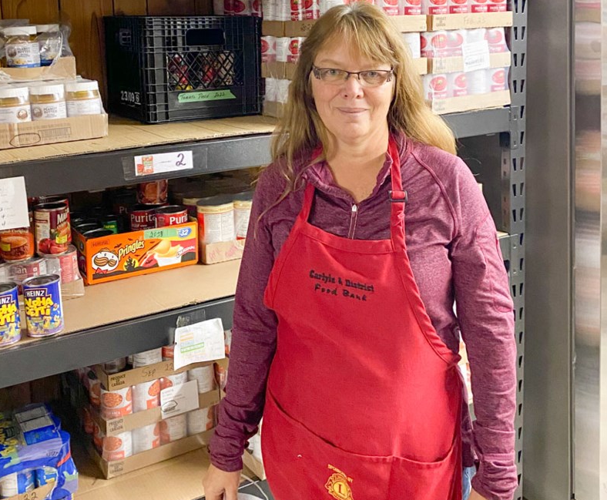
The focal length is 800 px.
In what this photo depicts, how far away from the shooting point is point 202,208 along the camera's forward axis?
2.05 meters

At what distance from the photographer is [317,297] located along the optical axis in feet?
4.61

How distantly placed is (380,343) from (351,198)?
10.3 inches

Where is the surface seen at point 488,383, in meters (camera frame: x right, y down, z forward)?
(0.32, 0.23, 1.39)

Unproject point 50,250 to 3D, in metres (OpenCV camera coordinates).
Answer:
(-0.57, 0.00, 1.82)

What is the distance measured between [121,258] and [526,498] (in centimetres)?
169

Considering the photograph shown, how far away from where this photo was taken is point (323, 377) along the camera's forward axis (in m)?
1.43

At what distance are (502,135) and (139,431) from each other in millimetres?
1256

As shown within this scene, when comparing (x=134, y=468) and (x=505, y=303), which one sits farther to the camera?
(x=134, y=468)

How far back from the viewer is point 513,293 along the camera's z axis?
2330mm

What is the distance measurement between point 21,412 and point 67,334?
439mm

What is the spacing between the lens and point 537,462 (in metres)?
2.68

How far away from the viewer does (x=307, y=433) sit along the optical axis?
146 cm

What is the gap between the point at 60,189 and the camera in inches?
61.9

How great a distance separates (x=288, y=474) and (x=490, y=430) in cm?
39

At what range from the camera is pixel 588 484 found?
8.31 feet

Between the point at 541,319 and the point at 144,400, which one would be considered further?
the point at 541,319

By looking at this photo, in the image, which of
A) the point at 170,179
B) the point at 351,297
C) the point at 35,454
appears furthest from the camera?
the point at 170,179

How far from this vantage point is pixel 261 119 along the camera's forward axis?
2.02 m

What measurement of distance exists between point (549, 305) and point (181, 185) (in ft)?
3.91

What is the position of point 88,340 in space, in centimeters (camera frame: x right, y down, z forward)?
(-44, 19, 166)

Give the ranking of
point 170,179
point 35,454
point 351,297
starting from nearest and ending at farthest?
point 351,297 → point 35,454 → point 170,179

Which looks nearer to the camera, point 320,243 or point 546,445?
point 320,243
